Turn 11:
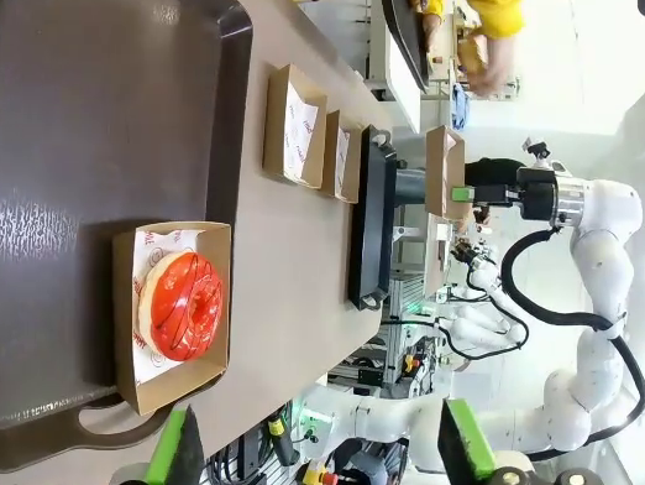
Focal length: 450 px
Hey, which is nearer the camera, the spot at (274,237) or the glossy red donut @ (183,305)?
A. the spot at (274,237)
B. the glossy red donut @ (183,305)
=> B.
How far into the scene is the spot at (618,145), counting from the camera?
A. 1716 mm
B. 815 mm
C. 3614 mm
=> C.
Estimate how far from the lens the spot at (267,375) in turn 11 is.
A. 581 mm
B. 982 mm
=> A.
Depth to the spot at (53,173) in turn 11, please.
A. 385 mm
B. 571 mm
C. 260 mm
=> C.
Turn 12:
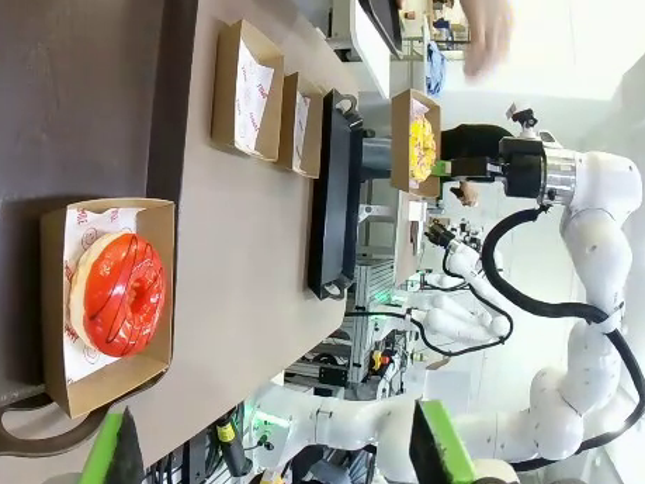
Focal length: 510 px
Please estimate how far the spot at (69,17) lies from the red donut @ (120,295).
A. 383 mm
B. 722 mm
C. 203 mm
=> C.
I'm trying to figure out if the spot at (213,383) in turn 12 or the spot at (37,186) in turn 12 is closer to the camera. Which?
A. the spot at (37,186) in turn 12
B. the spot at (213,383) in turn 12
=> A.
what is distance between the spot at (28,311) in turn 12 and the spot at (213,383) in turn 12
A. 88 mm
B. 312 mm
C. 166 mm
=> B.
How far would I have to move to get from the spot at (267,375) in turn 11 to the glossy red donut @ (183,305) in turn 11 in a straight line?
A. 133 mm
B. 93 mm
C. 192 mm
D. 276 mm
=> D.
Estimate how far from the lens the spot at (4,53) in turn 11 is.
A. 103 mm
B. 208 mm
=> B.
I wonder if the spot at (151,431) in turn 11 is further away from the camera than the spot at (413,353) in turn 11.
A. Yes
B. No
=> B.
